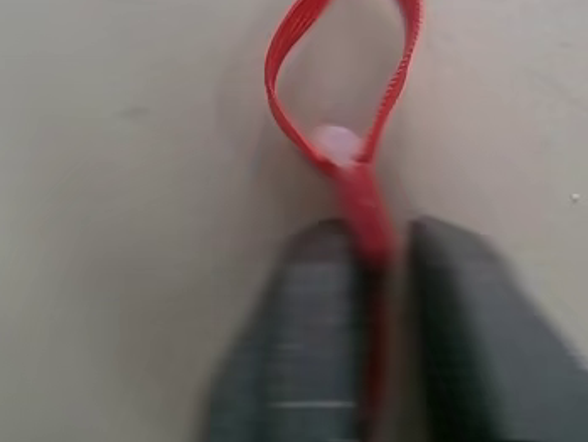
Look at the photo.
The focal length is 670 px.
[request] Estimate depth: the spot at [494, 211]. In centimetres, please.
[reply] Depth: 10.7 centimetres.
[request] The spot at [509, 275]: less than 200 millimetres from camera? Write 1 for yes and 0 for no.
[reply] 1
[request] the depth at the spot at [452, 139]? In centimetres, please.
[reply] It's roughly 11.2 centimetres from the lens.
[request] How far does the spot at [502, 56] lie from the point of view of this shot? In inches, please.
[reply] It's 4.5 inches away.
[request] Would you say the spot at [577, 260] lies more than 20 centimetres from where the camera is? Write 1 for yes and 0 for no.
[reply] 0
